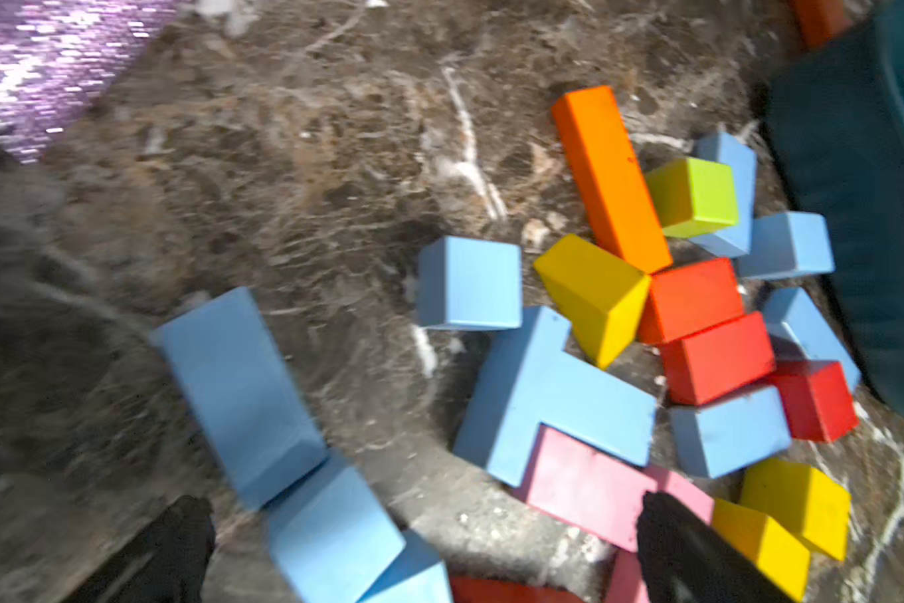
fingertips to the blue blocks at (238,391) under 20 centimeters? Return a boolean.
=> True
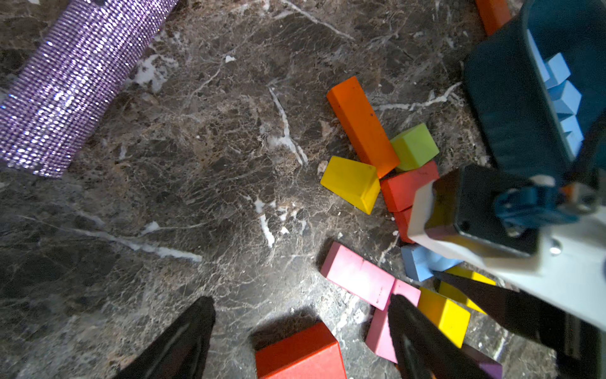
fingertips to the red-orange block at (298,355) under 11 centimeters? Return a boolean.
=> True
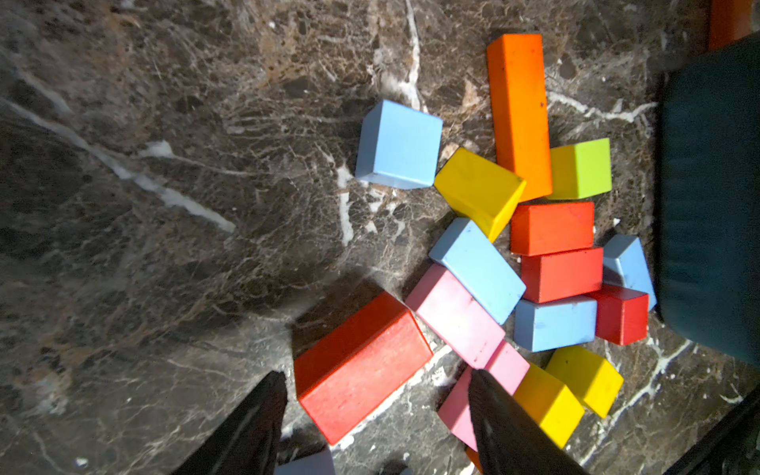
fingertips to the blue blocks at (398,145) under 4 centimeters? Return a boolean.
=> False
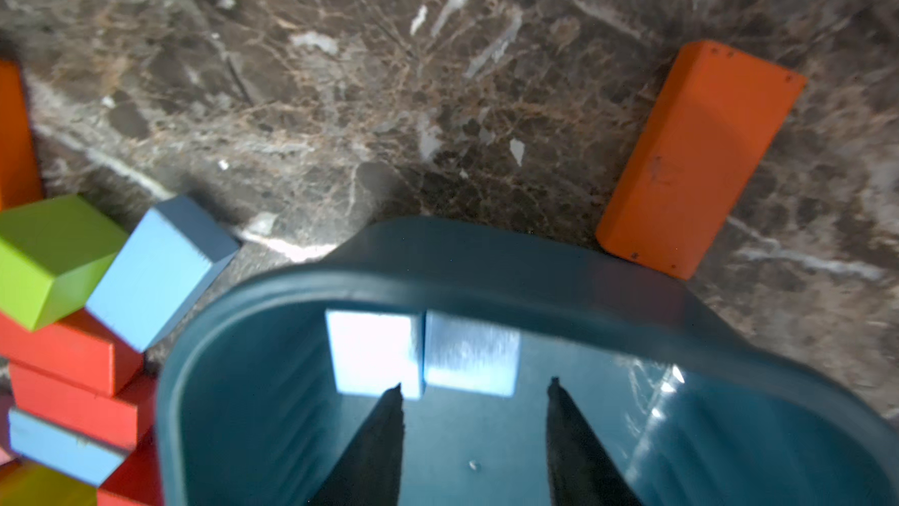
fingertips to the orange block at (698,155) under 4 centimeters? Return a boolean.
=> False
